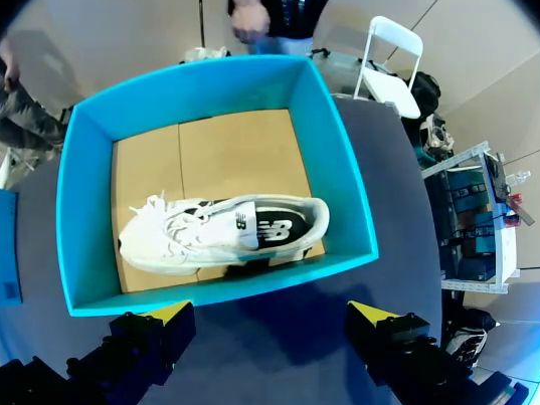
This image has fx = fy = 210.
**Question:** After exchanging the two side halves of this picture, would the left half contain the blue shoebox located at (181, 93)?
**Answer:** no

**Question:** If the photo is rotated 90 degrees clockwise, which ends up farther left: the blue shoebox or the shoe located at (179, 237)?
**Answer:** the shoe

